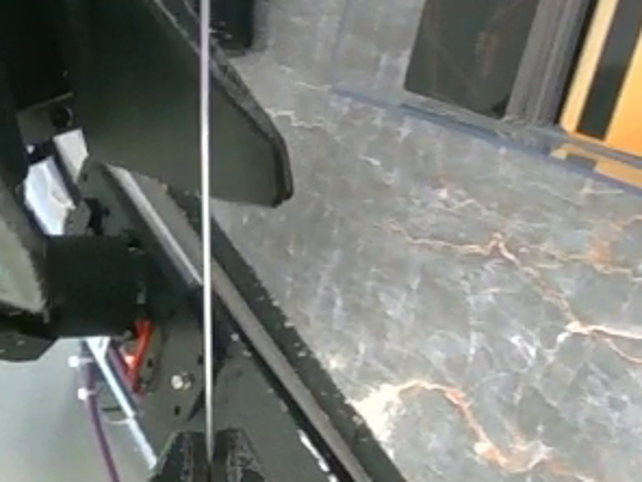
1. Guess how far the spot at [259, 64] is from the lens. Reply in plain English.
It's about 0.499 metres away.
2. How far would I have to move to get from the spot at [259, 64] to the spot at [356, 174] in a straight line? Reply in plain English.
~0.097 metres
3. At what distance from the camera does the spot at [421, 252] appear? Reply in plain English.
Estimated at 0.409 metres.
